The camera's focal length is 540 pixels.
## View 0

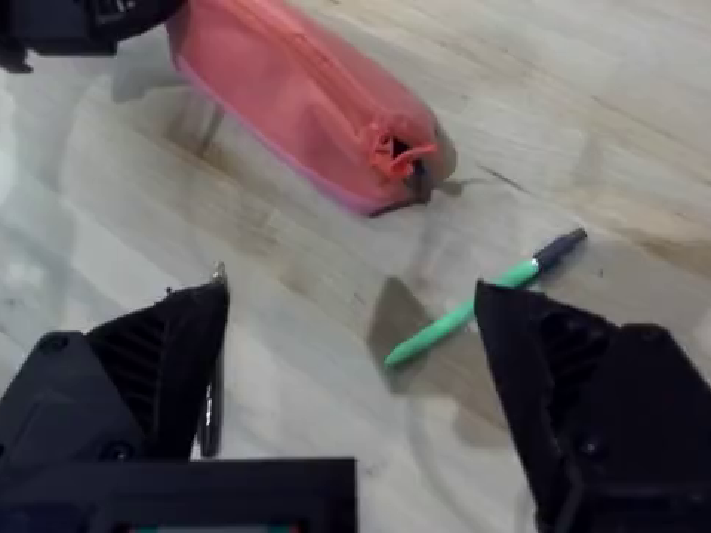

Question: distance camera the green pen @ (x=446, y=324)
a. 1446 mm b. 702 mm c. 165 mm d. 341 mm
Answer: d

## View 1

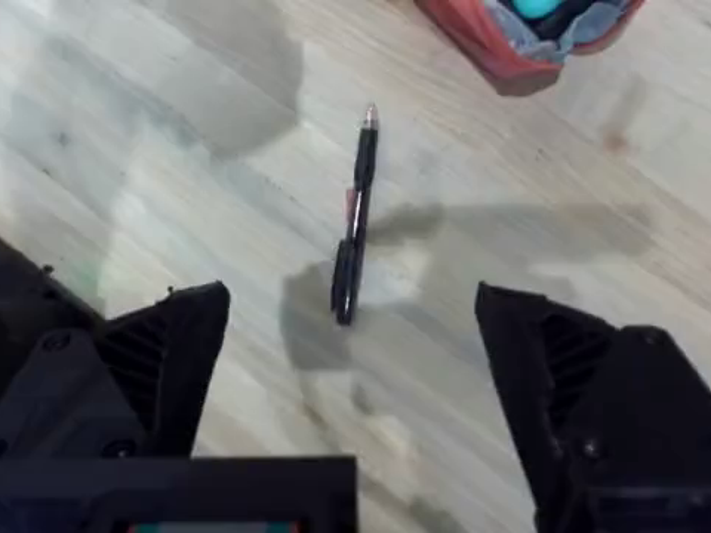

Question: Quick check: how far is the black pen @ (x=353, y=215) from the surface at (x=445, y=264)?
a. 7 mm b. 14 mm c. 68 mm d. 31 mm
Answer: c

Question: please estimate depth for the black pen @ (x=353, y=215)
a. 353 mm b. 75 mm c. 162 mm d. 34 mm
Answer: a

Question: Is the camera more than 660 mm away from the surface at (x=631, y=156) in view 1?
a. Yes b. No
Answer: b

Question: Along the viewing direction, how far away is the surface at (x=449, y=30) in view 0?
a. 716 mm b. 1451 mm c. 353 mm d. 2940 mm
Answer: c

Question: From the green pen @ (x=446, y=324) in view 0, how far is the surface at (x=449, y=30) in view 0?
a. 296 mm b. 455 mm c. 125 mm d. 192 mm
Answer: d

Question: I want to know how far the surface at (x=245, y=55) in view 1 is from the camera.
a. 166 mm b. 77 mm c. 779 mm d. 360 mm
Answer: d

